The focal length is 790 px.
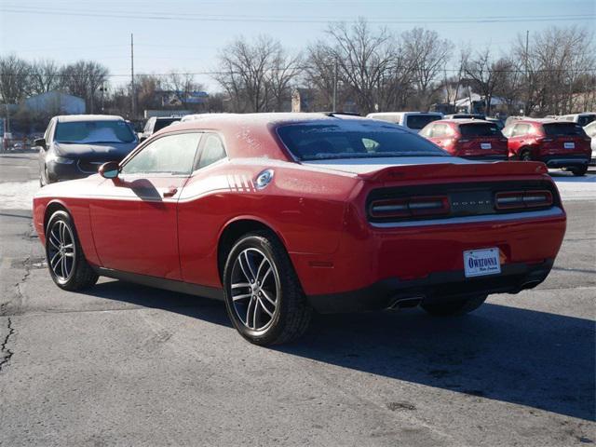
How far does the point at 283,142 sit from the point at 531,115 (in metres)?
61.7

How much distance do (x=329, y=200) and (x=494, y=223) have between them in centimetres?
106

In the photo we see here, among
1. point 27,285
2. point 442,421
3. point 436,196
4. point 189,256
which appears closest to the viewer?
point 442,421

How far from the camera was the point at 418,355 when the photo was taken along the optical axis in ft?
16.3

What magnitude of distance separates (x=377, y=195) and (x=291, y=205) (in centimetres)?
55

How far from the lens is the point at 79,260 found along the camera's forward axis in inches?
269

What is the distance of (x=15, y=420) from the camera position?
3857 mm

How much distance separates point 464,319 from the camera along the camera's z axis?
19.5 feet

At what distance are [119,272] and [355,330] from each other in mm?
2057

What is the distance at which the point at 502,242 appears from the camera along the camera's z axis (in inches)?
191

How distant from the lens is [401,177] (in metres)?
4.55

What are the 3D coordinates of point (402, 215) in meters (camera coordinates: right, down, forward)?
(0.60, -0.05, 4.55)

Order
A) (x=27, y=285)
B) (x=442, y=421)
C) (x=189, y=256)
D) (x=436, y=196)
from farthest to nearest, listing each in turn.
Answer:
(x=27, y=285) → (x=189, y=256) → (x=436, y=196) → (x=442, y=421)

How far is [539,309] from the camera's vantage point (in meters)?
6.25

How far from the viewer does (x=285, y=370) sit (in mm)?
4617

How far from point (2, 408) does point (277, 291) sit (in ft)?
5.62

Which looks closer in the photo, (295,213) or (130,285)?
(295,213)

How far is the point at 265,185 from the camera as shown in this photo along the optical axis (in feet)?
16.3

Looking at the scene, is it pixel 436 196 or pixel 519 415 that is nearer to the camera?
pixel 519 415

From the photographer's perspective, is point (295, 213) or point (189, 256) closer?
point (295, 213)

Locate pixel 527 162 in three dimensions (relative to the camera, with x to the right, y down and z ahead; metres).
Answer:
(1.52, -0.40, 5.22)

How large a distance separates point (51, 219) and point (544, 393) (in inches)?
183

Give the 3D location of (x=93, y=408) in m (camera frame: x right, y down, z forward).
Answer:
(-1.04, 0.94, 4.00)
